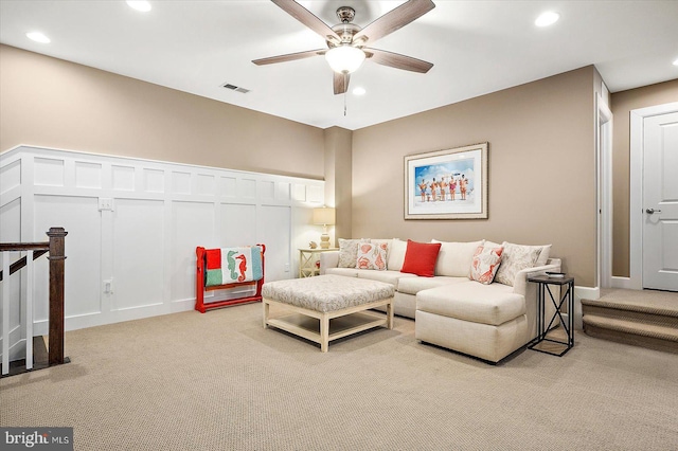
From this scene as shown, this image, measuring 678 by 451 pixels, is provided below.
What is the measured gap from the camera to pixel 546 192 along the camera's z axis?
398 centimetres

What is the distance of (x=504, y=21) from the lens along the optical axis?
2.88 meters

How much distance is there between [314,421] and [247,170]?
3918 mm

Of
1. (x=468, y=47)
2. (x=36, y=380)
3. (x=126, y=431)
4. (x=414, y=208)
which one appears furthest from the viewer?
(x=414, y=208)

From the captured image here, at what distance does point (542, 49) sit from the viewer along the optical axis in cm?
332

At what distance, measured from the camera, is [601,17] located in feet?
9.20

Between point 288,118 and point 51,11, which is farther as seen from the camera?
point 288,118

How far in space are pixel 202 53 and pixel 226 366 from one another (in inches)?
117

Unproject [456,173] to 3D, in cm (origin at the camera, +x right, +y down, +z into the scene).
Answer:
(161, -72, 479)

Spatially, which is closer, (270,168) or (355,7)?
(355,7)

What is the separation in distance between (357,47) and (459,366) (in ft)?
8.62

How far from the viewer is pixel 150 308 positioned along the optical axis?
4160 millimetres

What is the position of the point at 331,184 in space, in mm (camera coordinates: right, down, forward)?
(-137, -705, 6016)

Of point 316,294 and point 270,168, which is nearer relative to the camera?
point 316,294

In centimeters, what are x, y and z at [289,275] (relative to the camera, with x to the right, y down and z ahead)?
(-80, 81, 562)

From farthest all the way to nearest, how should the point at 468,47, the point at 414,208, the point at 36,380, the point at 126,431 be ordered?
the point at 414,208 > the point at 468,47 > the point at 36,380 > the point at 126,431

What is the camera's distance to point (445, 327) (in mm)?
2982

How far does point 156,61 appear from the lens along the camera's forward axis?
366 centimetres

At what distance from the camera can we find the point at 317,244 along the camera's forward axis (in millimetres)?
6023

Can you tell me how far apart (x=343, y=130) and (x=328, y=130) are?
26 centimetres

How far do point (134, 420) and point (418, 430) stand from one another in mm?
1568

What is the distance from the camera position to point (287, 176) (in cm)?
564

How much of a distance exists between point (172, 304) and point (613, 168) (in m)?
5.77
